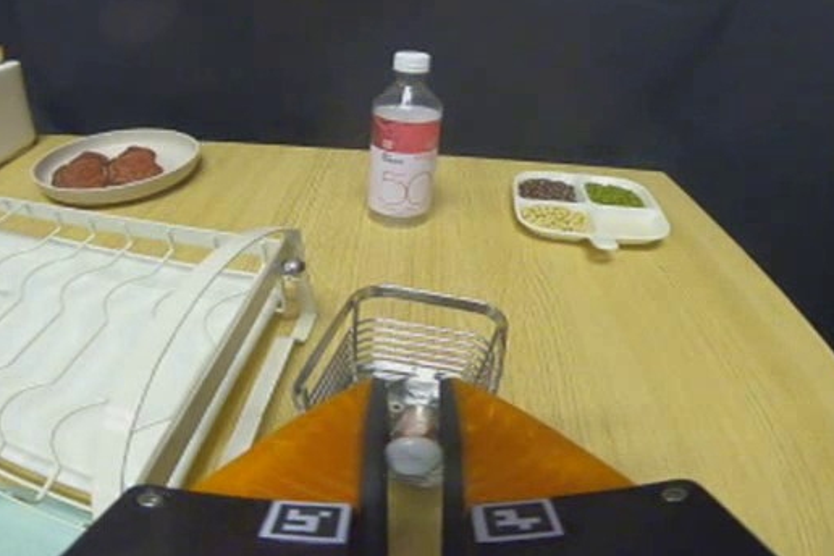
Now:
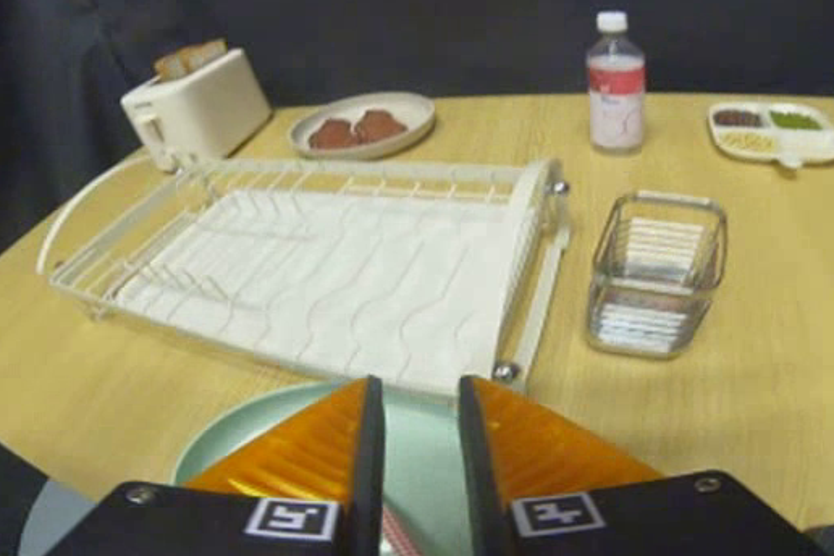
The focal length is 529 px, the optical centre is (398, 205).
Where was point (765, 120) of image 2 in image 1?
[579, 193]
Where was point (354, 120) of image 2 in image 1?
[112, 156]
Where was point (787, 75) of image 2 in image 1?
[612, 143]
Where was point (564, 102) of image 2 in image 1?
[349, 158]
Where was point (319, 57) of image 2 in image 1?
[96, 81]
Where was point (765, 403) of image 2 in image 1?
hidden
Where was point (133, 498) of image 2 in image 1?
on the gripper
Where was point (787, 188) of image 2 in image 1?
[598, 272]
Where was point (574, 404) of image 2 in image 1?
hidden
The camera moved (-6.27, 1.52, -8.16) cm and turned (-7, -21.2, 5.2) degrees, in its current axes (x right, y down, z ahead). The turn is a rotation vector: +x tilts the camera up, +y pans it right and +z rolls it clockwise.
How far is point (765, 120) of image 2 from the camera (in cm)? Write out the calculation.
In image 1: (579, 193)
Lens distortion: too large to triangulate
Depth ≈ 49.3 cm
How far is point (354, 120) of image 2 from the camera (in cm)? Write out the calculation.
In image 1: (112, 156)
Lens distortion: too large to triangulate
Depth ≈ 71.4 cm
